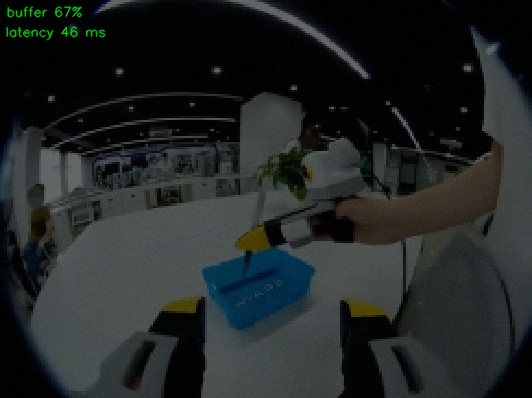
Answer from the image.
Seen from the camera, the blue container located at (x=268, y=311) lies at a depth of 24.3cm.
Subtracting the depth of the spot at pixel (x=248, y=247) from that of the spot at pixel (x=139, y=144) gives 365.0cm.
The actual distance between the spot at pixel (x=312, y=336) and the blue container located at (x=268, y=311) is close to 7.8cm.
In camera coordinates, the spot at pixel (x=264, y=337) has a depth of 20.6cm.
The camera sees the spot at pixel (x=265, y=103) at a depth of 270.4cm.
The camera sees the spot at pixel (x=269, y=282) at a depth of 33.2cm.
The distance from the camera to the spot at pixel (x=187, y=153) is 466.2cm.
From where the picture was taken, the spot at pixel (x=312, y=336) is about 20.6cm away.
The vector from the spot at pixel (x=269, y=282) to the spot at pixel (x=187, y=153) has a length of 549.3cm.
